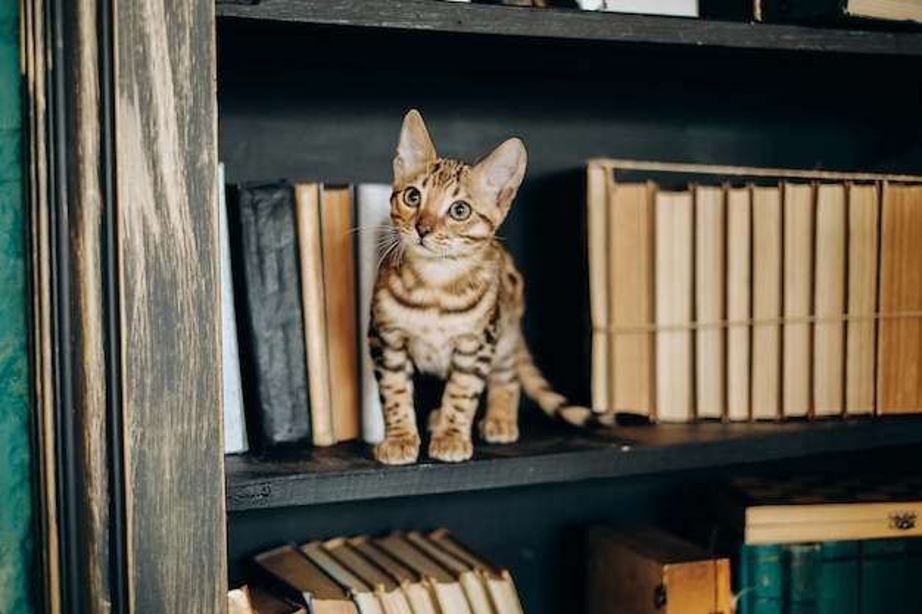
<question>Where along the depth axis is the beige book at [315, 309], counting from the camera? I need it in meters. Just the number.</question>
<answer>1.079</answer>
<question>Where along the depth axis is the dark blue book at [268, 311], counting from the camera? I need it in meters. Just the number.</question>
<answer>1.066</answer>
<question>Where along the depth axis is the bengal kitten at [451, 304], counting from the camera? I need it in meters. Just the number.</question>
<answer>1.091</answer>
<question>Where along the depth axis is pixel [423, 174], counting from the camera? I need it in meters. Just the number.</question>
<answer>1.085</answer>
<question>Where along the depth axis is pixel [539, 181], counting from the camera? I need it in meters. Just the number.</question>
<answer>1.265</answer>
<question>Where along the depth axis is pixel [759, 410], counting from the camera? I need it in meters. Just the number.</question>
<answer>1.161</answer>
